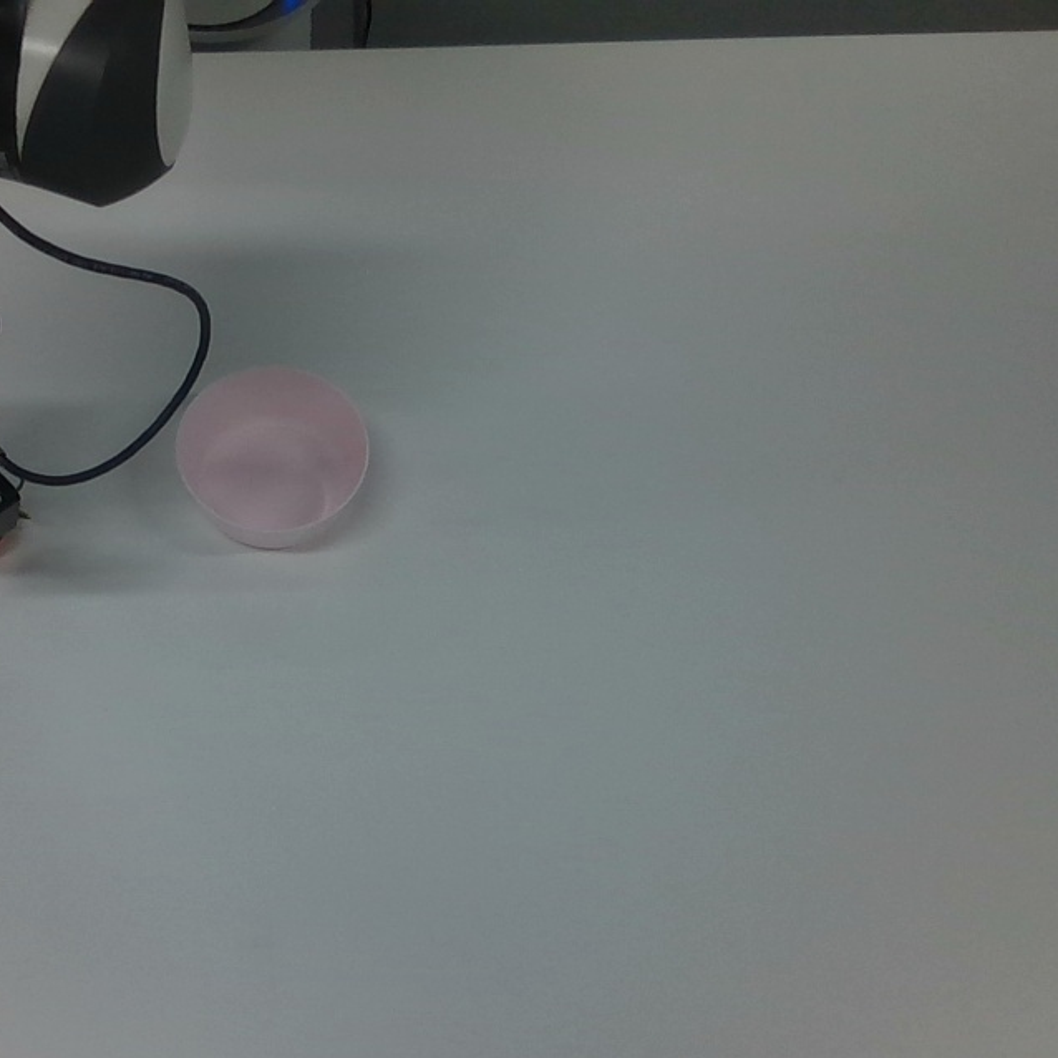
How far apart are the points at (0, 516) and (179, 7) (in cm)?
28.4
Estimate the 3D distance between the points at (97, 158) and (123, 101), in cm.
2.7
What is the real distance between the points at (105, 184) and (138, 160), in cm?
1.9
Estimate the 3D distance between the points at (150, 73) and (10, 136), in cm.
6.7
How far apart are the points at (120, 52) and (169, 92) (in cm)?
3.0
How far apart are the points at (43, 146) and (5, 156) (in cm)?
2.2
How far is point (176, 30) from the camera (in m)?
0.642
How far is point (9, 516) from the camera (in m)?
0.800
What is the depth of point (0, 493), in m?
0.775
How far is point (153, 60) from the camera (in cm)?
62.8
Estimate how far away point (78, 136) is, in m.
0.633
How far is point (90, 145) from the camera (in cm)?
63.3
